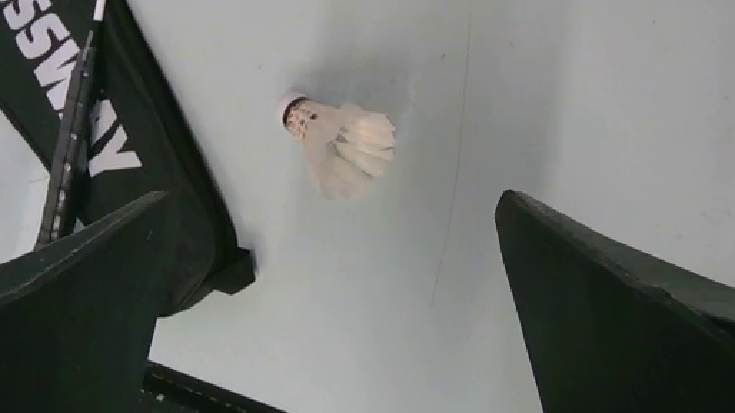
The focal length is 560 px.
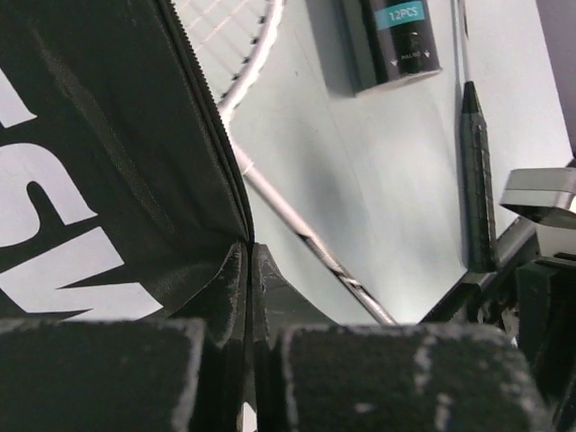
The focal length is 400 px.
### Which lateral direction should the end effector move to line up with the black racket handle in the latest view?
right

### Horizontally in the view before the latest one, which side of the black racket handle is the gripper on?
right

